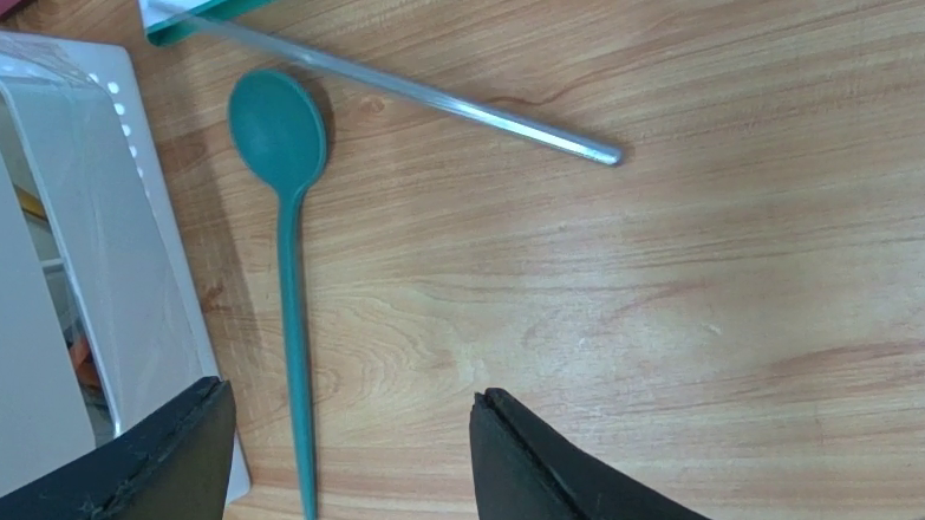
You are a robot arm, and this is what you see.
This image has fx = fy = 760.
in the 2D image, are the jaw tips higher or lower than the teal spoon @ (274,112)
Lower

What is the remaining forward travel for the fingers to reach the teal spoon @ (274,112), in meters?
About 0.142m

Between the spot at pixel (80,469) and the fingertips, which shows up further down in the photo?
The spot at pixel (80,469)

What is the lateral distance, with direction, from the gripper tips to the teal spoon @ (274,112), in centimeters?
2.7cm to the left

